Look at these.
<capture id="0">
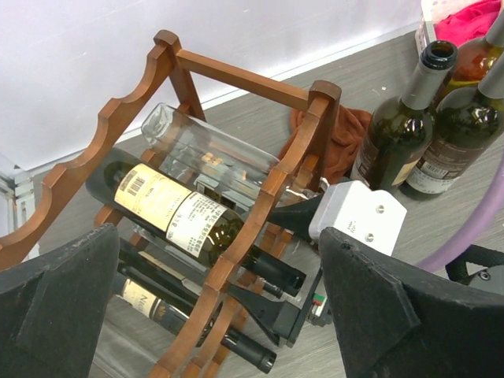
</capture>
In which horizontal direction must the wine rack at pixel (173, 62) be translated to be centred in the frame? right
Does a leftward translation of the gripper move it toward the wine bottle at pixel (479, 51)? no
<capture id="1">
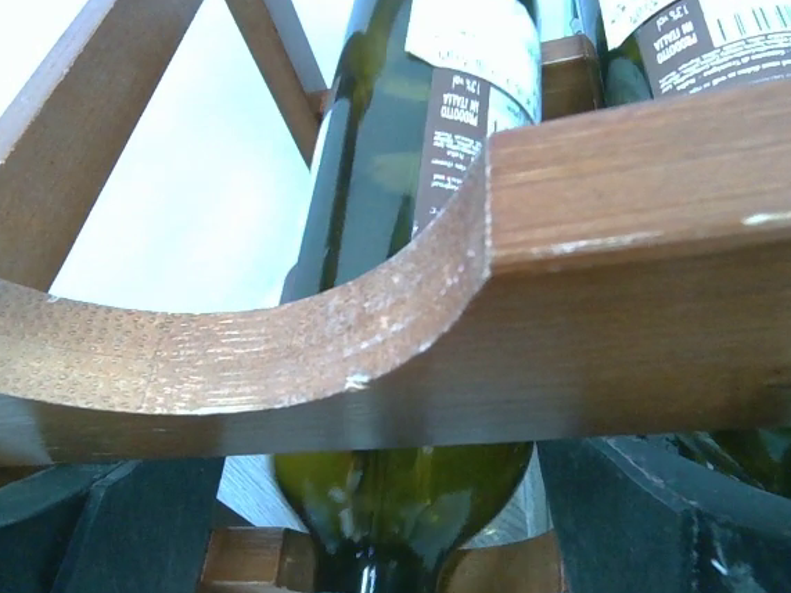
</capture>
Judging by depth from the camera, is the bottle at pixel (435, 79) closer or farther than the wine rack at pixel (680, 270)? farther
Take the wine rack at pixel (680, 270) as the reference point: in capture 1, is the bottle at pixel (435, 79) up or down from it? up
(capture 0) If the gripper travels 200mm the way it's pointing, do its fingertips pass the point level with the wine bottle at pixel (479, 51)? no
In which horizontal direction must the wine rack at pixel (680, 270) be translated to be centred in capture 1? left
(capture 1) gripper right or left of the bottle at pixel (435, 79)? left
